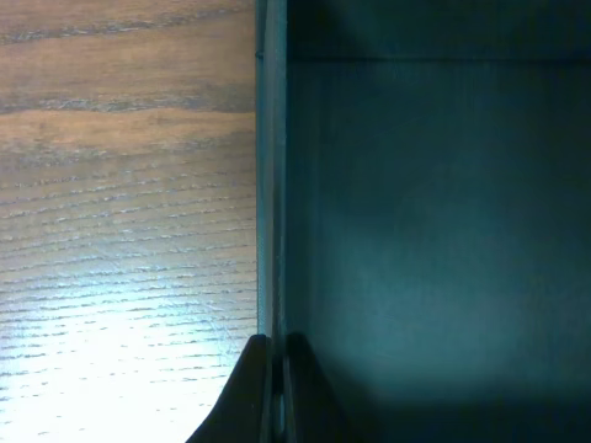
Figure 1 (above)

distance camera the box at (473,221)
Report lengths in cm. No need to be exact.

Somewhere near 16 cm.

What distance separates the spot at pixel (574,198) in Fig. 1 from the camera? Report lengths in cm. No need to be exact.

It's roughly 17 cm from the lens.

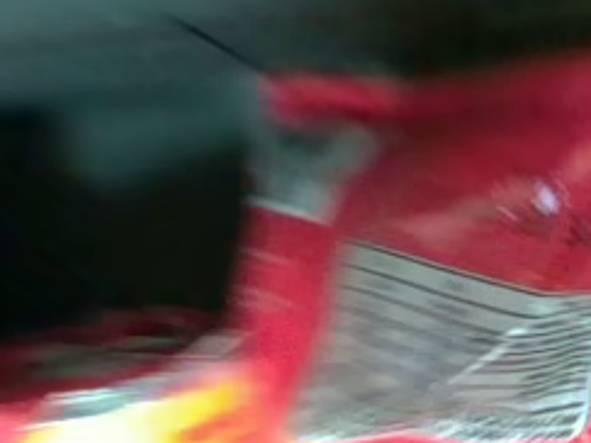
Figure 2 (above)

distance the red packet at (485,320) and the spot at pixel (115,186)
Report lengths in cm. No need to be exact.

I get 10 cm.

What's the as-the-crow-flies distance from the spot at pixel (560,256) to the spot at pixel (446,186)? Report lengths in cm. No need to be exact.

The distance is about 2 cm.

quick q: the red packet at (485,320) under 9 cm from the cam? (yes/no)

No

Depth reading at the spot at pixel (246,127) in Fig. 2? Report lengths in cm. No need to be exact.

Approximately 18 cm.

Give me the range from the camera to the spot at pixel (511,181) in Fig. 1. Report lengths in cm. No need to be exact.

The spot at pixel (511,181) in Fig. 1 sits about 16 cm away.

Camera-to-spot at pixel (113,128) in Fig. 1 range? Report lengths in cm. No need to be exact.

Roughly 15 cm.

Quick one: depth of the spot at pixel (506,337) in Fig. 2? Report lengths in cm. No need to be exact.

About 12 cm.

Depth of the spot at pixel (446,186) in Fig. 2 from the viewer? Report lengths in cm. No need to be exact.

That's 12 cm.

